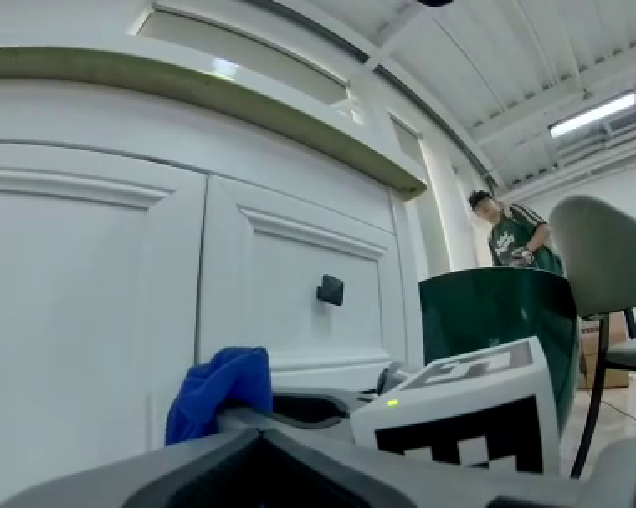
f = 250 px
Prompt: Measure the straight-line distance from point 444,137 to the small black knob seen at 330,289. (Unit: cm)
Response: Around 326.6 cm, point to point.

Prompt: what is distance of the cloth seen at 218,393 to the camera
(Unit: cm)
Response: It's 13.0 cm away.

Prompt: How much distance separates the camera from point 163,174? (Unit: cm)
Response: Roughly 20.4 cm from the viewpoint.

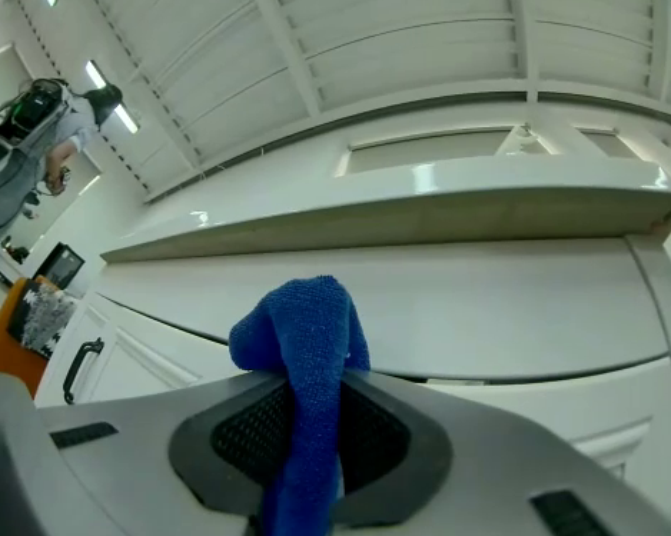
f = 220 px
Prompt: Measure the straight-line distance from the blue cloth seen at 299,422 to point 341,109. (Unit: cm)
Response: Around 221.0 cm, point to point.

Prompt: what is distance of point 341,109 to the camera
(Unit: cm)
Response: It's 169.1 cm away.

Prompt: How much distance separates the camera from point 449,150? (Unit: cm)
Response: Roughly 135.9 cm from the viewpoint.

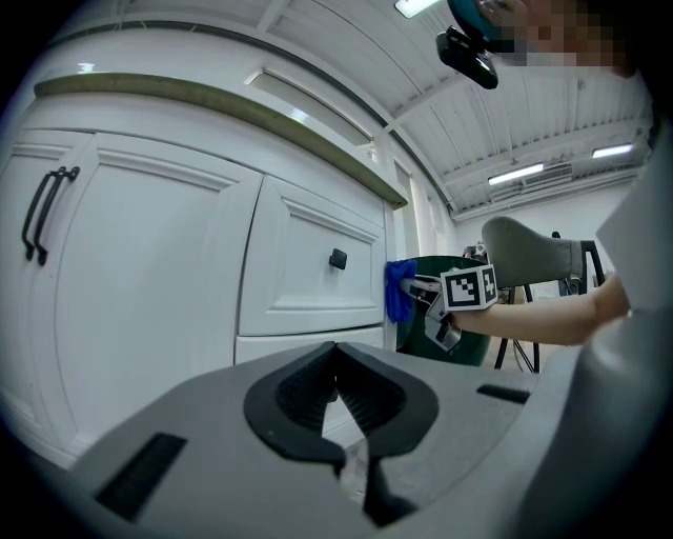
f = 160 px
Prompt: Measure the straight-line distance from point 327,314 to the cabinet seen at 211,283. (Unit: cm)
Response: Around 16.5 cm, point to point.

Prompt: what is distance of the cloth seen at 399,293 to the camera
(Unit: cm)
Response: It's 33.7 cm away.

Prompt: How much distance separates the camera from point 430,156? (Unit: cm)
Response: Roughly 219.1 cm from the viewpoint.

